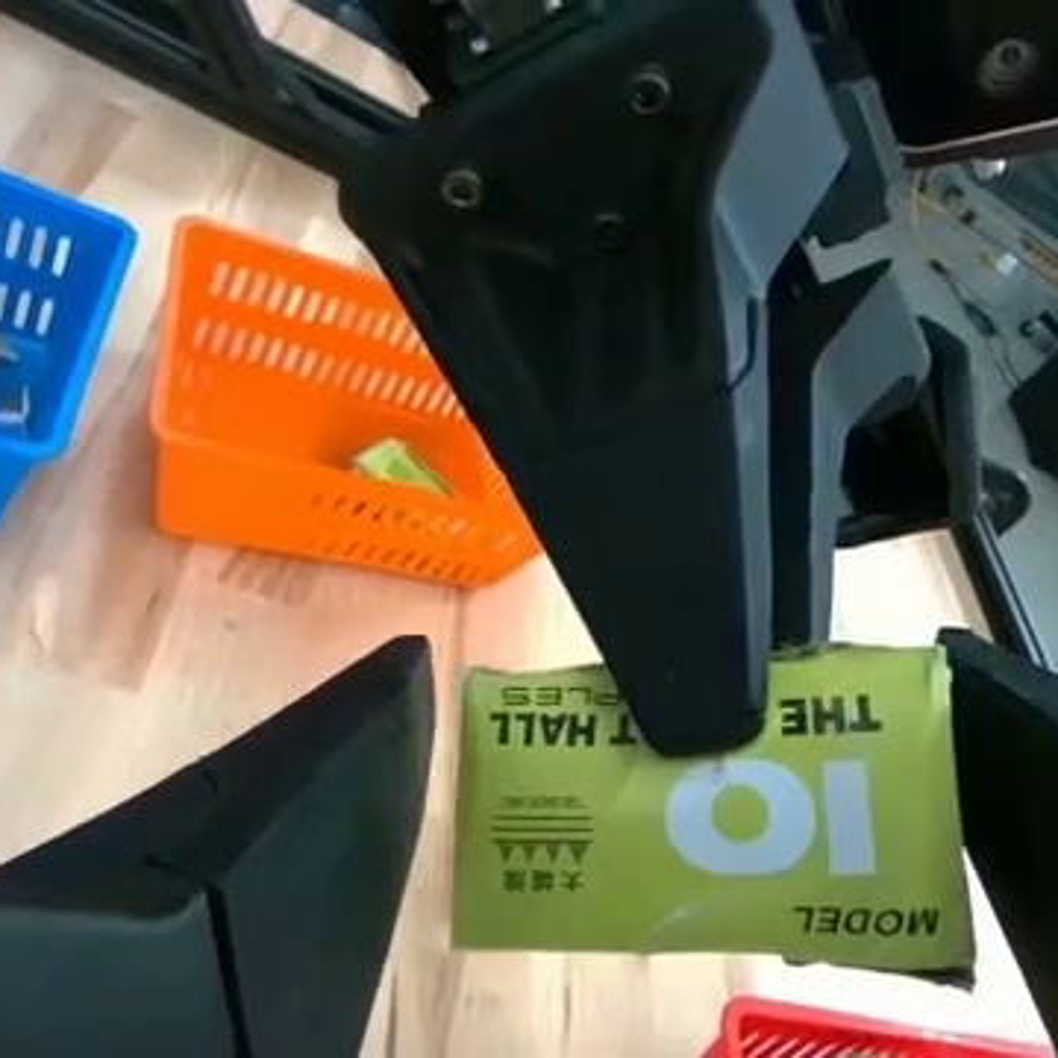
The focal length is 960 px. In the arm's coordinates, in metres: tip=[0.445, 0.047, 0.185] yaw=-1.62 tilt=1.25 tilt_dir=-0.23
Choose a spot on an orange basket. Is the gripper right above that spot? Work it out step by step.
Orange basket: at (301, 380)
Spot straight below the gripper: (703, 683)
Offset right in the picture ≈ -0.059 m
Offset up in the picture ≈ 0.256 m
Picture right, in the arm's axes = (cos(yaw), sin(yaw)) = (cos(-1.62), sin(-1.62)) = (-0.049, -0.999)
Picture up, in the arm's axes = (-sin(yaw), cos(yaw)) = (0.999, -0.049)
Move = offset right × picture right + offset up × picture up = -0.059 × (-0.049, -0.999) + 0.256 × (0.999, -0.049) = (0.259, 0.046) m
Goal = tip + move = (0.445, 0.047) + (0.259, 0.046) = (0.704, 0.093) m
Length of the move = √(0.259² + 0.046²) = 0.263 m
Lined up (within 0.02 m)? 0.263 ≥ 0.02, so no
